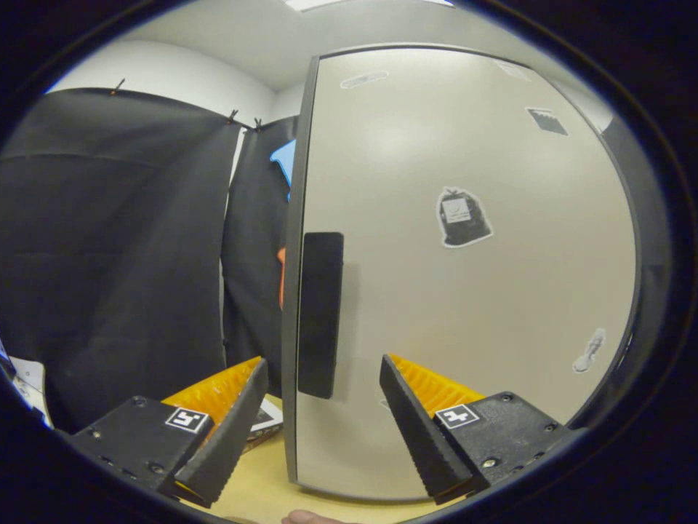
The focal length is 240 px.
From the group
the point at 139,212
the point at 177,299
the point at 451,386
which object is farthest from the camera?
the point at 177,299

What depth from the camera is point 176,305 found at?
57.3 cm

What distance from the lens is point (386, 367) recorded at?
13.3 cm

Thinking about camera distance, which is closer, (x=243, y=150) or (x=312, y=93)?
(x=312, y=93)

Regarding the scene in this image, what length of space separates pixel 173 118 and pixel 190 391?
0.85 metres

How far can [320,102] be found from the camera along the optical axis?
328mm

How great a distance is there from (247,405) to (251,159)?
86.6cm

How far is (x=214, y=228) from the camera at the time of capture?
68.0 centimetres

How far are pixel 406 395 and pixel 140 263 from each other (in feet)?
2.40

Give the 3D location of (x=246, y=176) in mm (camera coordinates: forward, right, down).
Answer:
(721, -351, -349)

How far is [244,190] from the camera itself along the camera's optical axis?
2.359ft

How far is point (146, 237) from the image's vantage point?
0.48 m

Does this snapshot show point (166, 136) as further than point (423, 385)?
Yes

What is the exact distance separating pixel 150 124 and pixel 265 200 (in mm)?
521

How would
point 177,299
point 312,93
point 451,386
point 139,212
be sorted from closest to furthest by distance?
point 451,386 < point 312,93 < point 139,212 < point 177,299

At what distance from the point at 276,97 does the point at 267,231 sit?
39.58 inches

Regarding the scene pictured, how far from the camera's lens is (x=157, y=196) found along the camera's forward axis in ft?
1.61

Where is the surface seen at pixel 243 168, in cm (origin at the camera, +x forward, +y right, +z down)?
(72.1, -37.0, -39.0)

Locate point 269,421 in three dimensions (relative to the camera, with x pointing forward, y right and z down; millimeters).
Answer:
(437, -184, 459)

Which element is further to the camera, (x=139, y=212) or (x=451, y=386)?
(x=139, y=212)

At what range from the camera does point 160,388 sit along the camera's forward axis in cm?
48.0

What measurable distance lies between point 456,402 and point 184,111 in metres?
0.95

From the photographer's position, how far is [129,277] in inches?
17.49
